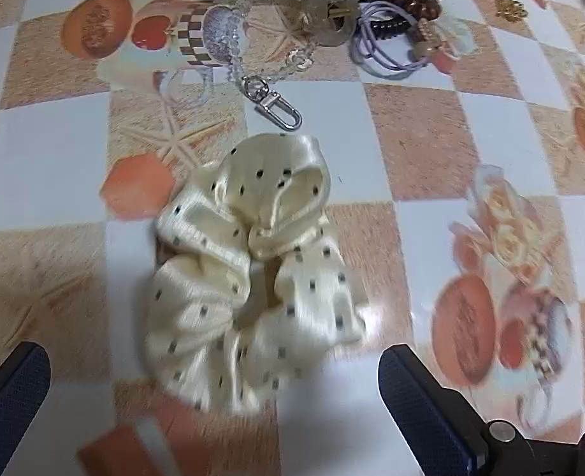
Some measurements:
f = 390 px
1. point (324, 321) further from lens than point (372, 217)
no
2. point (164, 298) further from lens than point (316, 374)
no
3. point (367, 39) further from lens than point (79, 443)
yes
